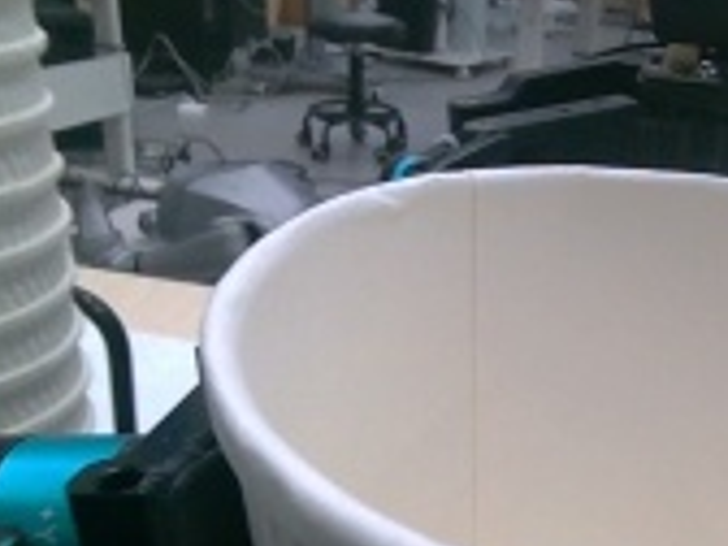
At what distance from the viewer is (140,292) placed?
65.9 cm

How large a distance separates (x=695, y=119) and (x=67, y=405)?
0.578 feet

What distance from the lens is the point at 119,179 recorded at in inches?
110.61

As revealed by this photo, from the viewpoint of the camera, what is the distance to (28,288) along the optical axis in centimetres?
24.6

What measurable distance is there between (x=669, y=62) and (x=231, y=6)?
4.16 m

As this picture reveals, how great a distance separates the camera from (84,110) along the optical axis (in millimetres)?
2615

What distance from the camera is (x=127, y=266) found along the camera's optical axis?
2080 millimetres

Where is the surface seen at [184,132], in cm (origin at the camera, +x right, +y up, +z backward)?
(-56.3, 45.5, -337.5)

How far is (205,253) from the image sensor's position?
2058 millimetres

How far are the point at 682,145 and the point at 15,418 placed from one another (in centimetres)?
17.5

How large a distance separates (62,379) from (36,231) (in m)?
0.04

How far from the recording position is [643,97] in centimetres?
23.0

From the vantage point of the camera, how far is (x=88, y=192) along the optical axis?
91.64 inches

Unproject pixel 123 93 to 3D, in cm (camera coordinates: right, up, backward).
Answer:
(-60.5, 46.5, -273.7)

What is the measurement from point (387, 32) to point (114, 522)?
3.37m

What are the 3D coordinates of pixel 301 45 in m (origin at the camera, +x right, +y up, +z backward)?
(-0.235, 0.954, -4.245)

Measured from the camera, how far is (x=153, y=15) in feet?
12.99
